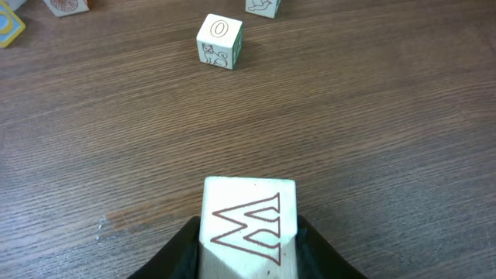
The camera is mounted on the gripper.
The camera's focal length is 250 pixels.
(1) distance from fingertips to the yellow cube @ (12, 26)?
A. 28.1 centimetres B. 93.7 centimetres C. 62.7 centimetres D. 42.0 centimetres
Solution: A.
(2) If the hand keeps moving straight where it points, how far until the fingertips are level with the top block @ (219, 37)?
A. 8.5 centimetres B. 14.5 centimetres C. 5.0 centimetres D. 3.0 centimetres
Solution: B.
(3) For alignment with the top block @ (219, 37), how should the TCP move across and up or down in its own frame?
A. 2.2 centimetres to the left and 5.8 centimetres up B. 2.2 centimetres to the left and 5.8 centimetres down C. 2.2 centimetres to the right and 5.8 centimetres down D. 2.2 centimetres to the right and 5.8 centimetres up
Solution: A.
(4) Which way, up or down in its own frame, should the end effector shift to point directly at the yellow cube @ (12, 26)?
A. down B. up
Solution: B.
